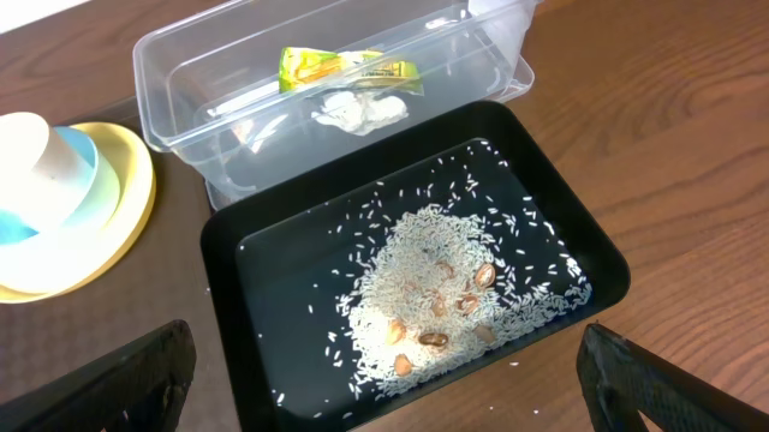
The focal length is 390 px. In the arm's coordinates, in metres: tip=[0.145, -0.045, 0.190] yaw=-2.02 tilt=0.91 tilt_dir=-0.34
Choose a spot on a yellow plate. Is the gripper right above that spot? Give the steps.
Yellow plate: pixel (121, 145)
Where the gripper would land: (419, 392)
Gap right in the picture ~ -0.284 m
Gap up in the picture ~ 0.221 m
Picture right, in the arm's axes = (cos(yaw), sin(yaw)) = (cos(-2.02), sin(-2.02)) = (-0.434, -0.901)
Picture up, in the arm's axes = (-sin(yaw), cos(yaw)) = (0.901, -0.434)
Move = gap right * picture right + gap up * picture up = -0.284 * (-0.434, -0.901) + 0.221 * (0.901, -0.434) = (0.322, 0.160) m
Target = tip + move = (0.145, -0.045) + (0.322, 0.160) = (0.467, 0.115) m
Length of the move = sqrt(0.322**2 + 0.160**2) = 0.360 m
Lined up (within 0.02 m)? 0.360 >= 0.02, so no
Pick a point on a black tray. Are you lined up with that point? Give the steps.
Black tray: pixel (273, 251)
Where the gripper would land: (419, 392)
Gap right in the picture ~ -0.119 m
Gap up in the picture ~ 0.109 m
Picture right, in the arm's axes = (cos(yaw), sin(yaw)) = (cos(-2.02), sin(-2.02)) = (-0.434, -0.901)
Picture up, in the arm's axes = (-sin(yaw), cos(yaw)) = (0.901, -0.434)
Move = gap right * picture right + gap up * picture up = -0.119 * (-0.434, -0.901) + 0.109 * (0.901, -0.434) = (0.150, 0.060) m
Target = tip + move = (0.145, -0.045) + (0.150, 0.060) = (0.295, 0.015) m
Length of the move = sqrt(0.150**2 + 0.060**2) = 0.162 m
Lined up (within 0.02 m)? 0.162 >= 0.02, so no
